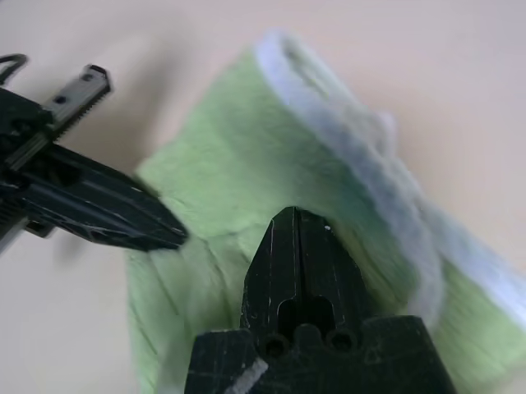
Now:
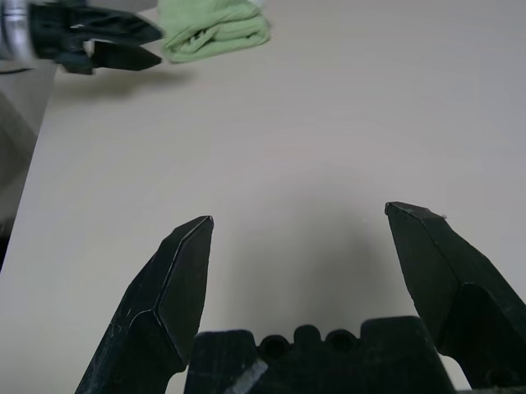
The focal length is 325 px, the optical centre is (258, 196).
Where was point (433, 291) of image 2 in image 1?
on the gripper
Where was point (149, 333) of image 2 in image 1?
on the gripper
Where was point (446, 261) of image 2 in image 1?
on the gripper
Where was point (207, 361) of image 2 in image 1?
on the gripper
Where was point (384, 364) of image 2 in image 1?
on the gripper
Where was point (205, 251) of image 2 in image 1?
on the gripper
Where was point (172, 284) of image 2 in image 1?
on the gripper
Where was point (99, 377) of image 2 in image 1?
on the gripper
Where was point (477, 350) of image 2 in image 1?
on the gripper
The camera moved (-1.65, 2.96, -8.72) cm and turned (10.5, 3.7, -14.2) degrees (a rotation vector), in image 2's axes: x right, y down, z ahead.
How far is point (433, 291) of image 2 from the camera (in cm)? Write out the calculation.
Match in image 1: it moves with the camera, so can't triangulate
Depth by eye ≈ 9.0 cm
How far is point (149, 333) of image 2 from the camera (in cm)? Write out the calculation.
Match in image 1: it moves with the camera, so can't triangulate
Depth by eye ≈ 7.8 cm
